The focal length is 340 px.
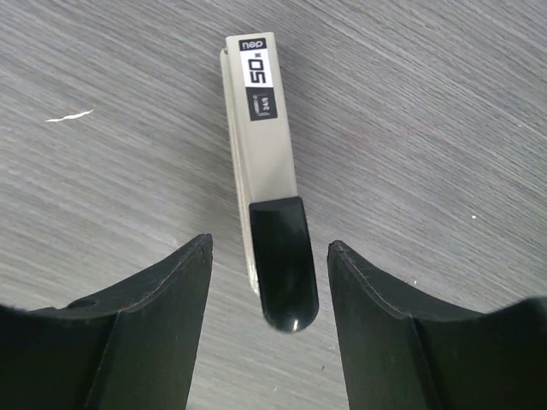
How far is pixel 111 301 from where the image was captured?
7.5cm

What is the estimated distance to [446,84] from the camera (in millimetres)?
205

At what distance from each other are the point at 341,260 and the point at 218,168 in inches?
4.25

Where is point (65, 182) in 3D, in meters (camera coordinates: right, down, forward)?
(-0.121, -0.013, 0.192)

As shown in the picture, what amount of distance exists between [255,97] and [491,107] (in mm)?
157

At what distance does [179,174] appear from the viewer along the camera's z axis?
0.649 feet

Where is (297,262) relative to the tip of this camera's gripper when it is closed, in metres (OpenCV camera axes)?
(0.013, 0.008, -0.001)

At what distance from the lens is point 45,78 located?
0.182 metres

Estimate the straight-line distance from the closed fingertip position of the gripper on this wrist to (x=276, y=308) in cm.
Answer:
2.8

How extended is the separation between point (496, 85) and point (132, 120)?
0.730ft

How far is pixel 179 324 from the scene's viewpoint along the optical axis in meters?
0.100

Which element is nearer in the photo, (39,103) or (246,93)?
(246,93)

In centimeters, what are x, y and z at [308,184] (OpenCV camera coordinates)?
(2.1, -1.2, 20.7)

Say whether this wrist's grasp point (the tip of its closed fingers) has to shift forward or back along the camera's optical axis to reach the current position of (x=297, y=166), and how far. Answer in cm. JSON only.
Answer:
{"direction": "forward", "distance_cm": 5.5}

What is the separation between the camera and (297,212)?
14.8 cm

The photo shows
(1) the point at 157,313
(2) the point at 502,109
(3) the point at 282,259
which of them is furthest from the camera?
(2) the point at 502,109

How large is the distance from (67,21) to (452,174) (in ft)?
0.798

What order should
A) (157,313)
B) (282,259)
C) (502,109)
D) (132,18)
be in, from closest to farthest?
(157,313) → (282,259) → (132,18) → (502,109)

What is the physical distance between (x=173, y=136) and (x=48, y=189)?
7.8 cm

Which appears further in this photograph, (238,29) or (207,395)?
(207,395)

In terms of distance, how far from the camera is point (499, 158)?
0.710 feet

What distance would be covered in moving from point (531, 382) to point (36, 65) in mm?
234

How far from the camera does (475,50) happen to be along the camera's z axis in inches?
8.00

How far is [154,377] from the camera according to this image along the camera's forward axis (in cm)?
8.0

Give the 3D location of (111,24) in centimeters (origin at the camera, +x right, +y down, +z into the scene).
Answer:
(-8.9, -9.9, 18.1)

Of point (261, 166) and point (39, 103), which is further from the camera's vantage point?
point (39, 103)

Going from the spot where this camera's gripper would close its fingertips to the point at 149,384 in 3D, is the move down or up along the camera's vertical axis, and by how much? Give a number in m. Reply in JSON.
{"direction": "down", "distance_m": 0.024}
